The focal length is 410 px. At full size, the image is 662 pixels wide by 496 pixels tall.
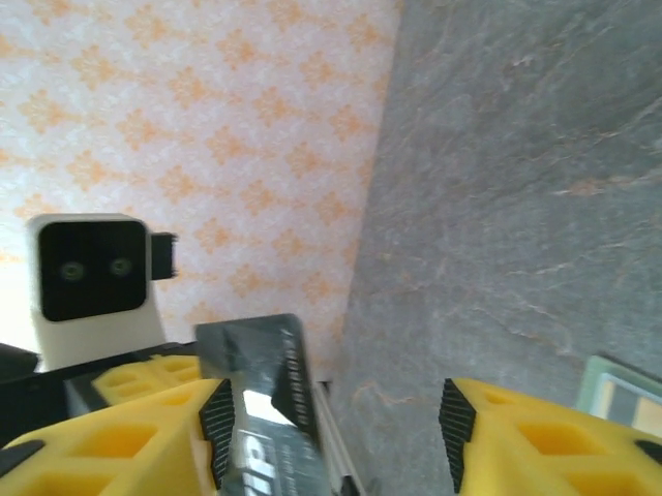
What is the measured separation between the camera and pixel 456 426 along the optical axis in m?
0.091

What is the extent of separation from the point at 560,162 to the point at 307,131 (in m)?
0.441

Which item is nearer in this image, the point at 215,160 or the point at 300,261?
the point at 215,160

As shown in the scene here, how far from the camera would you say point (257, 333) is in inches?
3.90

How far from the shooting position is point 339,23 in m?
0.625

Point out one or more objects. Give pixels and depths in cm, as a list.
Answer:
- thin dark card (260,388): 9.9 cm

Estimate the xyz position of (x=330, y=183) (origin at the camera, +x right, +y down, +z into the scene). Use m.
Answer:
(-0.008, -0.101, 0.667)

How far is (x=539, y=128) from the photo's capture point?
0.290 m

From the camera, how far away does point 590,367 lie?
0.230m

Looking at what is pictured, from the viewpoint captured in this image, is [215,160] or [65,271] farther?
[215,160]

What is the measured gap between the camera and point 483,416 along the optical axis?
75mm

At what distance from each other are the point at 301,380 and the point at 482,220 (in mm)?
288

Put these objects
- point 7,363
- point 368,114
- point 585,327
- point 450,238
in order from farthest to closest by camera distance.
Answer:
point 368,114 > point 450,238 > point 585,327 > point 7,363

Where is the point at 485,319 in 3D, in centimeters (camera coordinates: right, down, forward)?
(12.1, 6.0, 32.4)

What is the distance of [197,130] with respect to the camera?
0.605 metres

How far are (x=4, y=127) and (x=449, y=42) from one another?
0.581 metres

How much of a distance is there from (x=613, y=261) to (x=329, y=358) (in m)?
0.566

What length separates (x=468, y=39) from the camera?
15.58 inches
